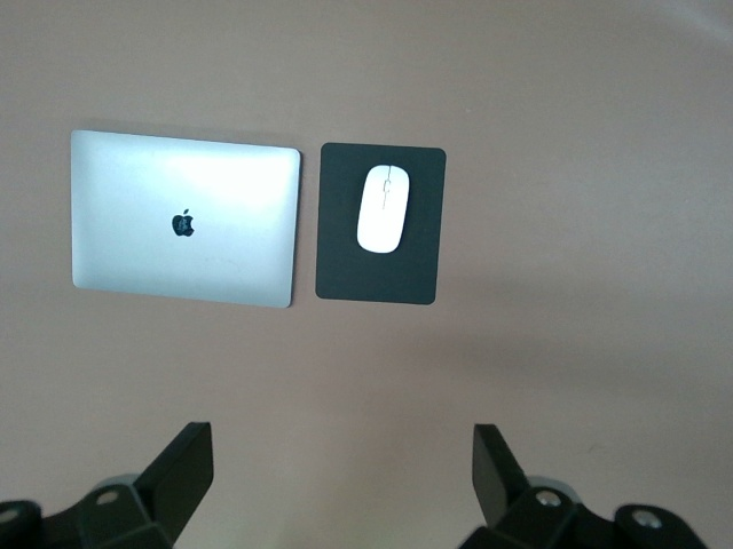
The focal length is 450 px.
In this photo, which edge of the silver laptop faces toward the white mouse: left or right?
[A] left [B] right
[B] right

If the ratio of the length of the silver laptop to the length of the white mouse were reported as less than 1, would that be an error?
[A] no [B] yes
[B] yes

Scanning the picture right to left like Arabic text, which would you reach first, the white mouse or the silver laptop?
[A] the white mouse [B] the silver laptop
[A] the white mouse

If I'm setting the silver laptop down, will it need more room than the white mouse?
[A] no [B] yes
[B] yes

